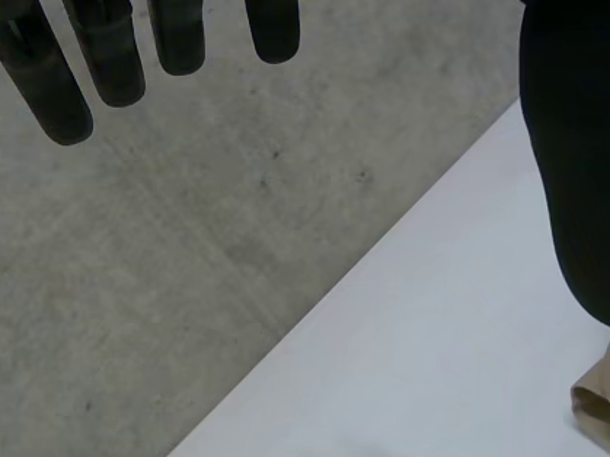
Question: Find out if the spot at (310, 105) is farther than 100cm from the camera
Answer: nope

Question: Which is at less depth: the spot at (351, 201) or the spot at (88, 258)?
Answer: the spot at (88, 258)

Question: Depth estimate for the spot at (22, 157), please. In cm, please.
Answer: around 57.2cm

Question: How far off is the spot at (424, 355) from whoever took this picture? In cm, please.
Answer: around 43.5cm

